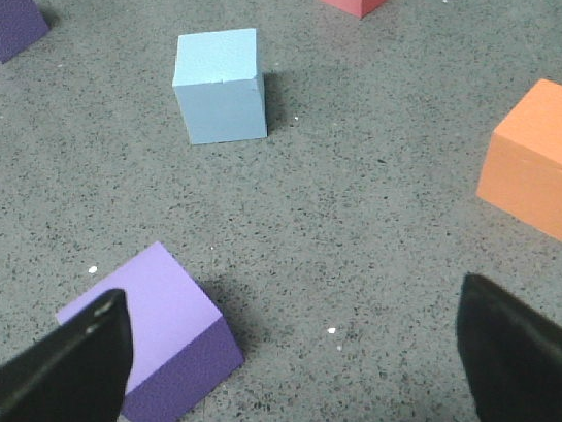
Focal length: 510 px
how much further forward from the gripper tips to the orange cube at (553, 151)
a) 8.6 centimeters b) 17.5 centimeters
b
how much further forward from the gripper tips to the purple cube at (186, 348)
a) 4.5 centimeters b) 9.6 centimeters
b
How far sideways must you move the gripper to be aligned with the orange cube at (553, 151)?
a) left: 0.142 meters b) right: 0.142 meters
b
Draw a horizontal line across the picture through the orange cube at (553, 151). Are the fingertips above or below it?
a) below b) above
a
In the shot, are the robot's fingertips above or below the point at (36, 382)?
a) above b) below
a
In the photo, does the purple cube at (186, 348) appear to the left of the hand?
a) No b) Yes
b
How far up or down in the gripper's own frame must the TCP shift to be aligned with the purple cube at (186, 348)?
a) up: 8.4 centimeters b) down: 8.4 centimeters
b
